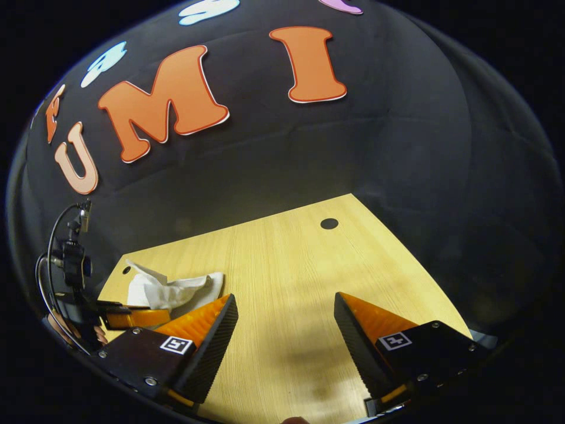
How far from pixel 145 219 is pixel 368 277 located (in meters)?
0.770

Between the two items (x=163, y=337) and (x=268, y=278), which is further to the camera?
(x=268, y=278)

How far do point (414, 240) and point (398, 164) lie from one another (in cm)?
32.6

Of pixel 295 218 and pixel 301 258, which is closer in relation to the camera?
pixel 301 258

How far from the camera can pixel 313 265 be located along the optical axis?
17.19 inches

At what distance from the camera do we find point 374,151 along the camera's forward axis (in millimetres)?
543

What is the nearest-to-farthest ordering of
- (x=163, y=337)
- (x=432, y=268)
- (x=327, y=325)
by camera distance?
(x=163, y=337) < (x=327, y=325) < (x=432, y=268)

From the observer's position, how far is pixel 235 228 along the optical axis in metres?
0.669

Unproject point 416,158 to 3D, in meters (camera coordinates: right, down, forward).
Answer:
(0.408, -0.186, 0.446)

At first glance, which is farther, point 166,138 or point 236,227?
point 236,227

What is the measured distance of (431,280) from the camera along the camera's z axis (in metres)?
0.285

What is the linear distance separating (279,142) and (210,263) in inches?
18.02

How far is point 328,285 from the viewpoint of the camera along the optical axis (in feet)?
1.225

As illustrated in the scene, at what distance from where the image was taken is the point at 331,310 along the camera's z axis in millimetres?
318

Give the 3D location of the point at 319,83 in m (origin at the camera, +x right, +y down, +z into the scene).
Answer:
(0.096, -0.378, 0.374)

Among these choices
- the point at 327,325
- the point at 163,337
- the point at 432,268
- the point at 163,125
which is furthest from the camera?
the point at 432,268

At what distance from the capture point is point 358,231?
0.494 m

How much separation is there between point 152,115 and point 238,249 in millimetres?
522

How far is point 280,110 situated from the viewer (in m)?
0.423

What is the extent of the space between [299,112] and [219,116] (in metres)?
0.209

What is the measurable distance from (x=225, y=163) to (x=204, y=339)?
1.671 feet

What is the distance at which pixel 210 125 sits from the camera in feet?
1.373

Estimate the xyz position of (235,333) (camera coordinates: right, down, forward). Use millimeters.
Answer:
(-99, 288, 312)
